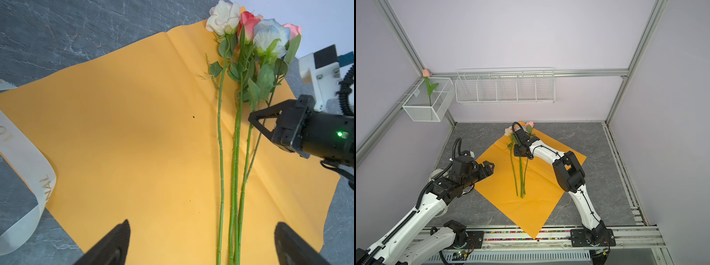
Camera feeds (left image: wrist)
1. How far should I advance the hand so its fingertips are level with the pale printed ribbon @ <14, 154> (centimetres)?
9.7 cm more.
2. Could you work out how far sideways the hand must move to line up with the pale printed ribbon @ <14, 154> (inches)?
Roughly 8.0 in to the left.
